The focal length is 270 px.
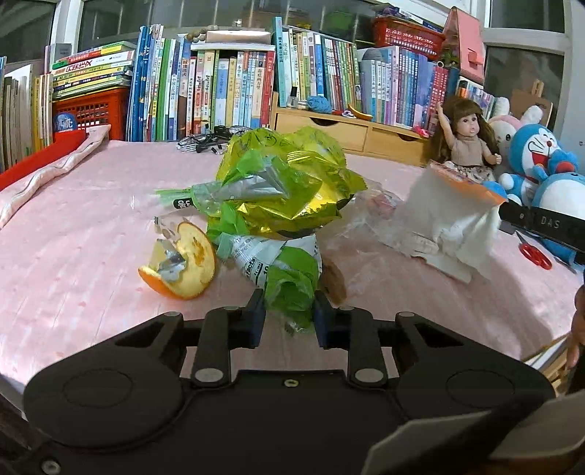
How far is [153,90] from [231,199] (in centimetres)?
51.7

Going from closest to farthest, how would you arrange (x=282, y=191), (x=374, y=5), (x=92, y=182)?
(x=282, y=191)
(x=92, y=182)
(x=374, y=5)

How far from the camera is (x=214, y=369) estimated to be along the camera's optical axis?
0.203 ft

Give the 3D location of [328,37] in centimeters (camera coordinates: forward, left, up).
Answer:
(58.9, -10.1, 51.3)

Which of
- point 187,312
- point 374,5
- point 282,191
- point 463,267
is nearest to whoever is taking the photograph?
point 187,312

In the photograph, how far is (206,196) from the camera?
0.243 m

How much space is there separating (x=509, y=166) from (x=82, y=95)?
1.058 m

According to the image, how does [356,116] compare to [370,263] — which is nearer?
[370,263]

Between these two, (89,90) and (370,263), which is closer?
(370,263)

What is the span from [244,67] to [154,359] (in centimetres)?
68.1

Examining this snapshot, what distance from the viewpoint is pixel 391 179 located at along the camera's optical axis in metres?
0.520

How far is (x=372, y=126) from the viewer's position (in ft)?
2.175

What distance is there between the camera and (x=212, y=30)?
1.727ft

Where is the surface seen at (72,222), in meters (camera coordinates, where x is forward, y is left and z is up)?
(0.247, 0.258, 0.010)

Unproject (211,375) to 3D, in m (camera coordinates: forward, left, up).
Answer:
(0.059, 0.020, -0.036)

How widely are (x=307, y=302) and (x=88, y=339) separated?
0.154 meters

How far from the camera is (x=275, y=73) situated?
2.001 feet

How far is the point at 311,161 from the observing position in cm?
22.8

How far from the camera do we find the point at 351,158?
24.11 inches

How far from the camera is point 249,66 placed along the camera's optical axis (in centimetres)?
57.7

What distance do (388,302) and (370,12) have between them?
0.962 metres

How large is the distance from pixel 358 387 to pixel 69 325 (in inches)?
7.98

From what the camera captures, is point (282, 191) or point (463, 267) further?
point (463, 267)
